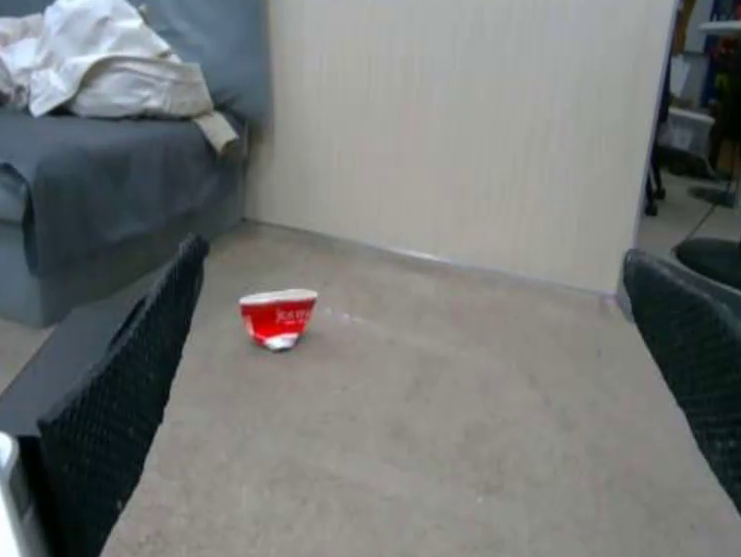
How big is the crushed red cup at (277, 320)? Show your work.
Real size ≈ 13.4 cm
Edge pixels: (245, 325), (310, 316)
Size in pixels = √((310 - 245)² + (325 - 316)²) = 66 px
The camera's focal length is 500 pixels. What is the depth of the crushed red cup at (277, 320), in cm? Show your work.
Distance = focal length · real size / size in pixels = 500 · 13.4 / 66 = 101.5 cm
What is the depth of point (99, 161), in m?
1.017
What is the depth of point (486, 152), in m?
1.404
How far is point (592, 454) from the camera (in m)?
0.814
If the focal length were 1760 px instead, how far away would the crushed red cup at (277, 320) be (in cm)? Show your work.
Distance = focal length · real size / size in pixels = 1760 · 13.4 / 66 = 357.3 cm
